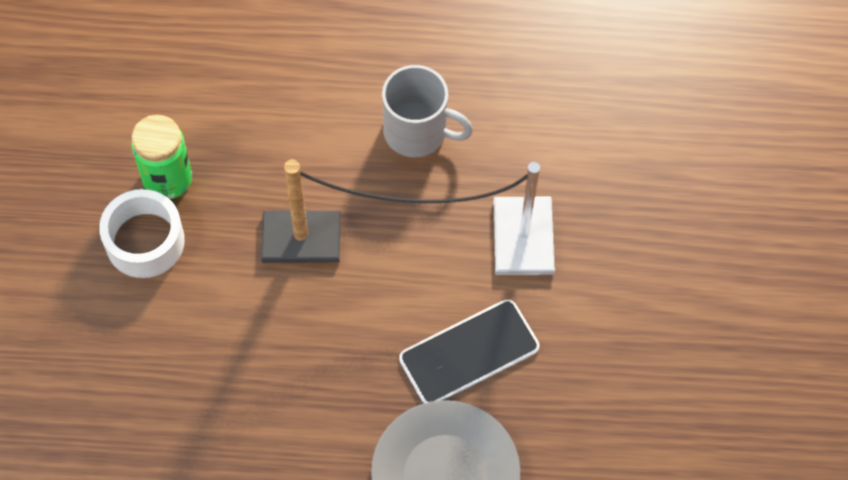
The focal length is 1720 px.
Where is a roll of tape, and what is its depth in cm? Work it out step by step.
Position in the image: (133, 208)
Edges: (130, 191), (153, 275)
Size in the image = √((153 - 130)² + (275 - 191)²) = 87 px
Physical size ≈ 10.5 cm
Depth = focal length × physical size / size in the image = 1720 × 10.5 / 87 = 207.6 cm
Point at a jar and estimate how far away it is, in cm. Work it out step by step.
Position in the image: (161, 156)
Edges: (137, 163), (185, 151)
Size in the image = √((185 - 137)² + (163 - 151)²) = 49 px
Physical size ≈ 5.8 cm
Depth = focal length × physical size / size in the image = 1720 × 5.8 / 49 = 203.6 cm
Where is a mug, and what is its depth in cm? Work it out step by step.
Position in the image: (418, 112)
Edges: (402, 68), (435, 149)
Size in the image = √((435 - 402)² + (149 - 68)²) = 87 px
Physical size ≈ 10.8 cm
Depth = focal length × physical size / size in the image = 1720 × 10.8 / 87 = 213.5 cm
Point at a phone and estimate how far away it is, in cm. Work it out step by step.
Position in the image: (469, 352)
Edges: (411, 381), (526, 323)
Size in the image = √((526 - 411)² + (381 - 323)²) = 129 px
Physical size ≈ 15.4 cm
Depth = focal length × physical size / size in the image = 1720 × 15.4 / 129 = 205.3 cm
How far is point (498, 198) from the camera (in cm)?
210.0
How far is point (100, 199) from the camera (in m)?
2.110
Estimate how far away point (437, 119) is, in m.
2.072
